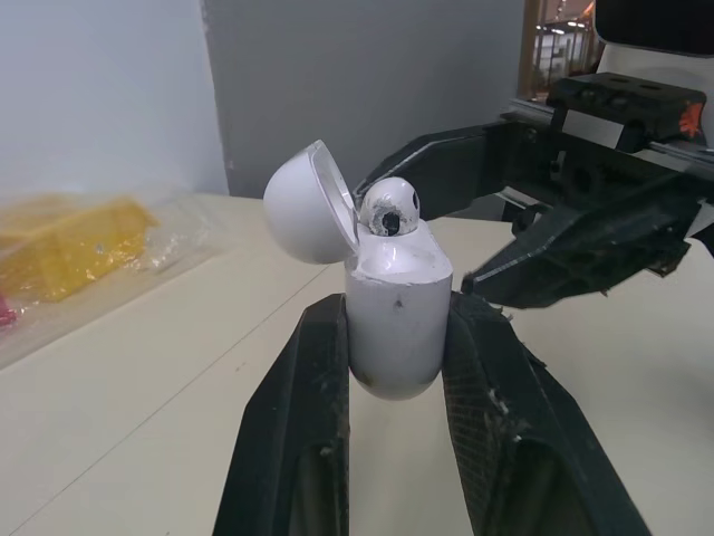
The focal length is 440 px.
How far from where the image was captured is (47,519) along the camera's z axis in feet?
0.739

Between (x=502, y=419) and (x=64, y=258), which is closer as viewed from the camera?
(x=502, y=419)

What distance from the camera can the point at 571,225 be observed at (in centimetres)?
10.0

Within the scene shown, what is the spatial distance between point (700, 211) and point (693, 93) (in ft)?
0.108

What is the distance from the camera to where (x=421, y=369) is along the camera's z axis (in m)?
0.082

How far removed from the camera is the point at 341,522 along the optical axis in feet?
0.205

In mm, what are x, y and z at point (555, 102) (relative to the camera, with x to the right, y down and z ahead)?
(61, -51, 134)

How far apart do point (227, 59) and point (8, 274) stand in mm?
550

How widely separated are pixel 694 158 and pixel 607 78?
0.036 m

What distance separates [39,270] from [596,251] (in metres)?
0.480

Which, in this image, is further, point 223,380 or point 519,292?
point 223,380

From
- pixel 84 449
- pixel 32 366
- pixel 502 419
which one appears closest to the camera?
pixel 502 419

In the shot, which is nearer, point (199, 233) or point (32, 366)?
point (32, 366)

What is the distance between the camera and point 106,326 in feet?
1.315

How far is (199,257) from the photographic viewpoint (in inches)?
20.86

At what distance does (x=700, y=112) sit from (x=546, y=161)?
0.134 ft

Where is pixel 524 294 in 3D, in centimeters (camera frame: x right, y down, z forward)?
(3.9, 0.6, 10.2)

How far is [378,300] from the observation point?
0.078m

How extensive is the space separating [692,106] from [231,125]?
82.2cm

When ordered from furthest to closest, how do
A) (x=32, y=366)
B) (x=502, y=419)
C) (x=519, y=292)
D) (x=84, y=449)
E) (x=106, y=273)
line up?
(x=106, y=273) → (x=32, y=366) → (x=84, y=449) → (x=519, y=292) → (x=502, y=419)

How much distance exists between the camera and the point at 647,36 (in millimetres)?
123

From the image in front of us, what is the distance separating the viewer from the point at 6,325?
1.286 ft

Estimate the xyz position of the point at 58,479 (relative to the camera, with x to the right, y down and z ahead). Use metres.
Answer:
(-0.172, 0.122, 0.248)
